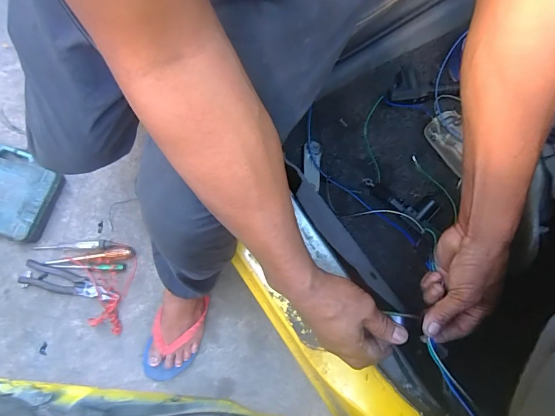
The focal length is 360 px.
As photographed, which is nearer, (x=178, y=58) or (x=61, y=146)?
(x=178, y=58)

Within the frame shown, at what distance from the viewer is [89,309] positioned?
0.757 metres

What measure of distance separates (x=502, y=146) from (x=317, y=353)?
1.127 ft

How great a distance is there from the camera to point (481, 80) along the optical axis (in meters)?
0.331

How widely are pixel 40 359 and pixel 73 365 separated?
8.4 cm

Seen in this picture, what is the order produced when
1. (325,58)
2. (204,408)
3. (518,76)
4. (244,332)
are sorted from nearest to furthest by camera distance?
1. (518,76)
2. (325,58)
3. (204,408)
4. (244,332)

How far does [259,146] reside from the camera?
28.3 cm

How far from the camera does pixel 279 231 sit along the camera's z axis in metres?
0.324

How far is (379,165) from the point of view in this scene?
2.108 feet

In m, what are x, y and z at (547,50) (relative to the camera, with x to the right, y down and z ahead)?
(0.208, -0.121, 0.291)

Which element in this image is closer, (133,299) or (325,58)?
(325,58)

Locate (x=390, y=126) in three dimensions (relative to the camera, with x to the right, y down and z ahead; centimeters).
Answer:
(20.1, -14.5, 66.1)

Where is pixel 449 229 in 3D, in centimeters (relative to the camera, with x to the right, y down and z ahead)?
(19.0, 2.4, 41.0)

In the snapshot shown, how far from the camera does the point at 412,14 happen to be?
57.8cm

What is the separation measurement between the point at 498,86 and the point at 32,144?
1.874 ft

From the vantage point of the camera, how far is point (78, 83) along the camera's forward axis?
1.416ft

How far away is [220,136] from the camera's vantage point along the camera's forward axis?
0.264m

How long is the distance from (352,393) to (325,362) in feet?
0.170

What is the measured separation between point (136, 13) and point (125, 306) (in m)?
0.708

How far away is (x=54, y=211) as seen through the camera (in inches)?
32.08

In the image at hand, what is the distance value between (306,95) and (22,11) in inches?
12.99

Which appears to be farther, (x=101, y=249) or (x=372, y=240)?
(x=101, y=249)

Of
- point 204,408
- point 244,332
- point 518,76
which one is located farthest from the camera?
point 244,332
